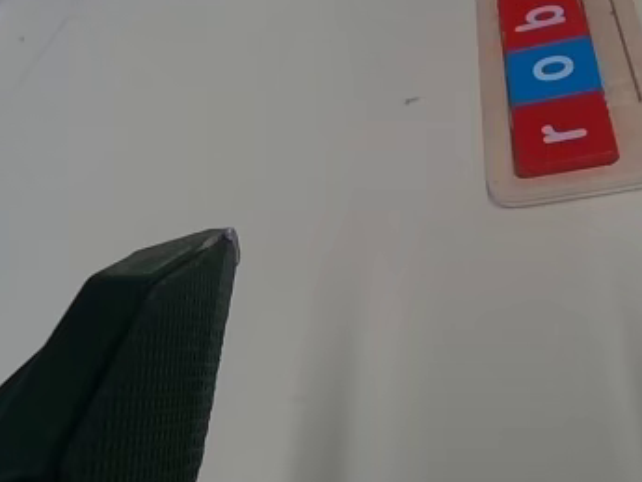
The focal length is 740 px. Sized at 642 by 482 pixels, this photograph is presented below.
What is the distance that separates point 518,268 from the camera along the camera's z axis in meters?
0.233

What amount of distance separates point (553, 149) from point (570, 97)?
1.07 inches

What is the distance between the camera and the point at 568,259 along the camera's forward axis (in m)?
0.228

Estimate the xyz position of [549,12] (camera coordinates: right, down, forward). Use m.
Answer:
(0.098, -0.099, 0.299)

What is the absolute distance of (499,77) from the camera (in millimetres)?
293

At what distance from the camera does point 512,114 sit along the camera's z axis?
267 mm

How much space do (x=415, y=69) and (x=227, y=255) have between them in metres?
0.239

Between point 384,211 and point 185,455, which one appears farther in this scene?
point 384,211

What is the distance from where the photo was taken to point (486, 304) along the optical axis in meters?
0.229

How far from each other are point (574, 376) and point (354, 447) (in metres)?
0.066

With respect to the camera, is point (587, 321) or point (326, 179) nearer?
point (587, 321)

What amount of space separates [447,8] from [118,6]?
0.240 meters

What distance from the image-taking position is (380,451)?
212 millimetres

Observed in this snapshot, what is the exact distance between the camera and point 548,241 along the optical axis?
23.6 centimetres

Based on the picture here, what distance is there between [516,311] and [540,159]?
0.194 feet

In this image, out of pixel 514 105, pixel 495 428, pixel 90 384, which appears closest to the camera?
pixel 90 384

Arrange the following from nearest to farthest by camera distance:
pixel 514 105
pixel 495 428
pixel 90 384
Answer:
pixel 90 384 → pixel 495 428 → pixel 514 105

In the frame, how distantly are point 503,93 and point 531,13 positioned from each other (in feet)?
0.151

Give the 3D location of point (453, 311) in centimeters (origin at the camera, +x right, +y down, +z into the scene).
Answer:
(4.2, 2.2, 23.2)

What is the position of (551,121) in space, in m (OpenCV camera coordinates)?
(0.084, -0.044, 0.257)

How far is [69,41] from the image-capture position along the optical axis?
0.474 meters

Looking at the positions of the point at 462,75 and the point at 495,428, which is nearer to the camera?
the point at 495,428

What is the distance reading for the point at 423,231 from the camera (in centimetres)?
25.9
